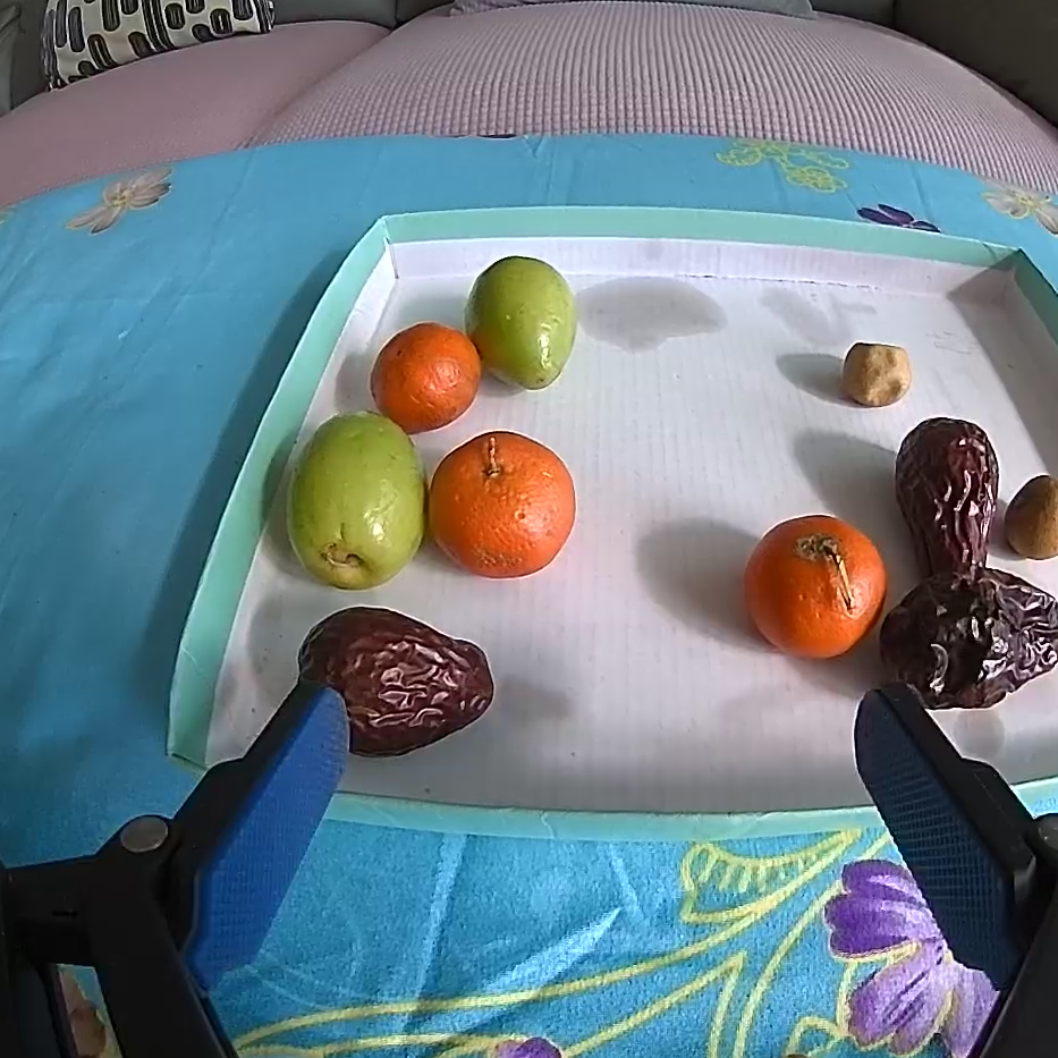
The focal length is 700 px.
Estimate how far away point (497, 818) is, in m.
0.129
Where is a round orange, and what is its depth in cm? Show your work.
Location: (501, 496)
Endpoints: (429, 504), (574, 504)
Size in pixels = 574 - 429 = 145 px
Real size ≈ 3.7 cm
Distance = focal length · real size / size in pixels = 700 · 3.7 / 145 = 17.9 cm
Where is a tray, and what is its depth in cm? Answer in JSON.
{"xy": [697, 420], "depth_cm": 22.9}
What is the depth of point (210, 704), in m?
0.148
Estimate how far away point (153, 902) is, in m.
0.055
